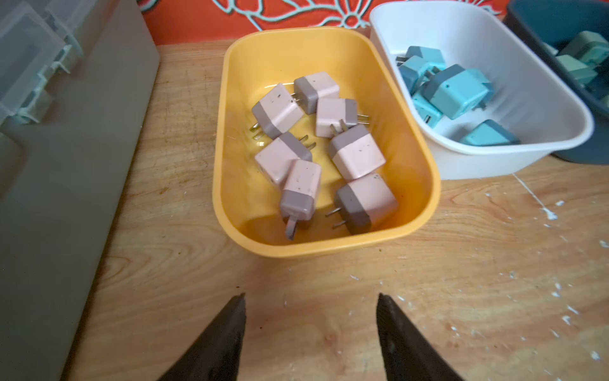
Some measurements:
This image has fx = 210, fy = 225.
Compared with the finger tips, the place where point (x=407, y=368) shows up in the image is lower.
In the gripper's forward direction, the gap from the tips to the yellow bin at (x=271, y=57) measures 24.3 cm.
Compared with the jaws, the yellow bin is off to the left.
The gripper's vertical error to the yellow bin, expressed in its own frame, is 10.0 cm up.
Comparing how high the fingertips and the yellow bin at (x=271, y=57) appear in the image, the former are lower.
